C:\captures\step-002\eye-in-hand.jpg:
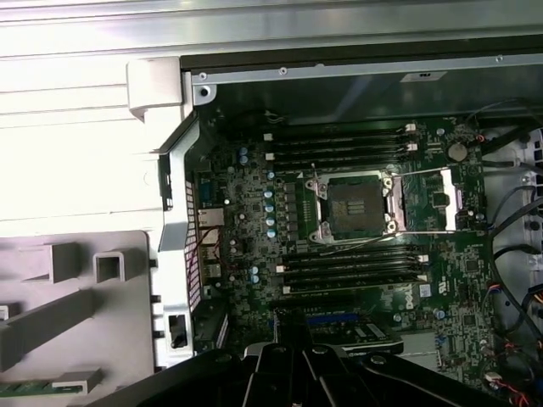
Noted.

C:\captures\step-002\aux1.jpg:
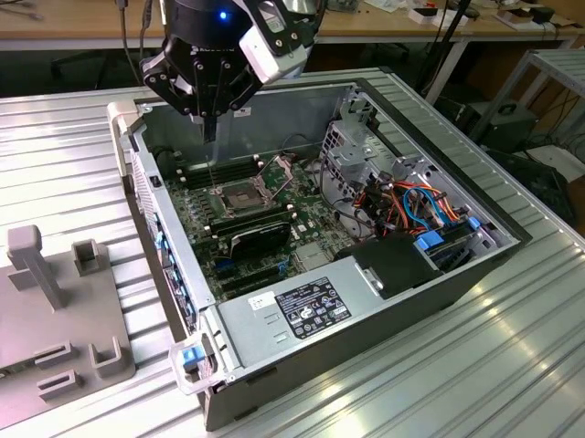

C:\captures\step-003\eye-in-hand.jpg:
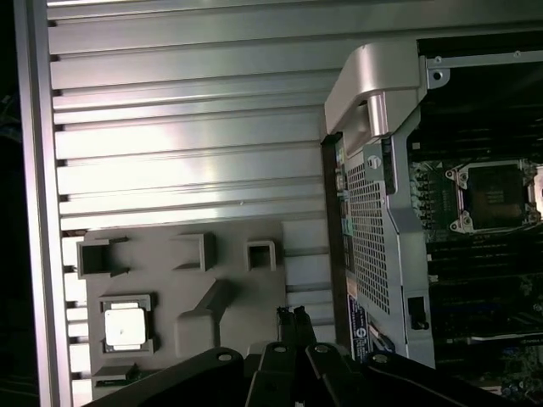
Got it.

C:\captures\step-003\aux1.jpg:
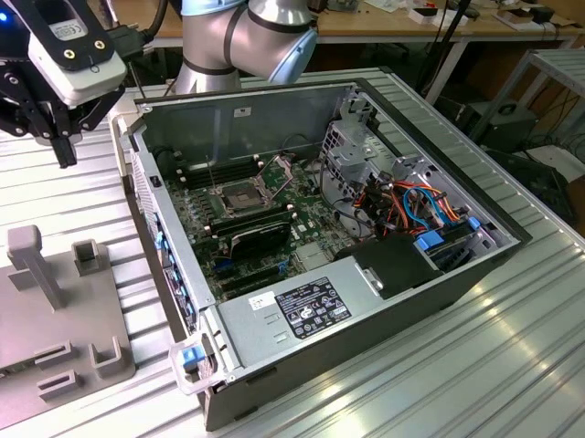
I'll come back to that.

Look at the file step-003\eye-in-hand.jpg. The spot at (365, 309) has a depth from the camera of twenty-nine centimetres.
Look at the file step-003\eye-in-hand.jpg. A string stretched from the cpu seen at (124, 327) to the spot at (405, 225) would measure thirty centimetres.
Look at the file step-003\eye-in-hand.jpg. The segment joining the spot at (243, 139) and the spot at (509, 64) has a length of twenty-four centimetres.
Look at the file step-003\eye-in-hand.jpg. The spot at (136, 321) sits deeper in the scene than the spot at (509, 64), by fourteen centimetres.
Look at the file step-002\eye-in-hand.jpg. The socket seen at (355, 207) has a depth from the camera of thirty-five centimetres.
